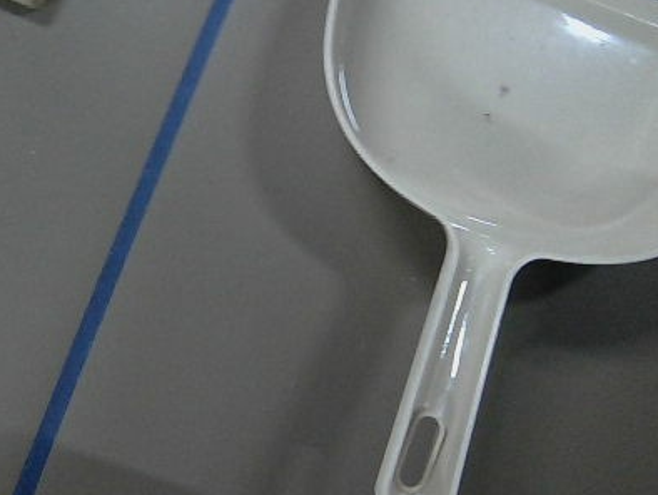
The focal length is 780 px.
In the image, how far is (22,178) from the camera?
393 millimetres

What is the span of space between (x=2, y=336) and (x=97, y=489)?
91 millimetres

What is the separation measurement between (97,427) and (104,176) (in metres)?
0.128

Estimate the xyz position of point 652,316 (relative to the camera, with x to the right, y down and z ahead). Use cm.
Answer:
(16.9, 3.6, 42.8)

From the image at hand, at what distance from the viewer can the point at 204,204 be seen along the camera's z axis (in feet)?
1.324

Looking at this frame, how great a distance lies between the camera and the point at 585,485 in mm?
421

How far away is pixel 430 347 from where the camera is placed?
1.230 ft

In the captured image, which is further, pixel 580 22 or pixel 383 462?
pixel 580 22

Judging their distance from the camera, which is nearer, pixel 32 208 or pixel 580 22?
pixel 32 208

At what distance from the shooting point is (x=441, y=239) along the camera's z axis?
416 millimetres

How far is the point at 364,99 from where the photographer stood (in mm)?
412

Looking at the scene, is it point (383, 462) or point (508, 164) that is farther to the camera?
point (508, 164)

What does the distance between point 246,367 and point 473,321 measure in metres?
0.117

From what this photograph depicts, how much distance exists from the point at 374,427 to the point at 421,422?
0.96 inches

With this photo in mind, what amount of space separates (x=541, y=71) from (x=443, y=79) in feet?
0.175

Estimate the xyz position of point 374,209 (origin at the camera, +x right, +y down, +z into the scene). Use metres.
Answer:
(0.024, -0.020, 0.413)

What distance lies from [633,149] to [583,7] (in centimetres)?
8.1

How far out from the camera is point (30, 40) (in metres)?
0.395

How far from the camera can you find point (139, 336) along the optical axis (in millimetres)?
398

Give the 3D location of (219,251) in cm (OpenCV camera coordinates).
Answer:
(-5.7, 0.2, 40.4)

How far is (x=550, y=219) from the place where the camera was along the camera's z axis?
1.377 ft
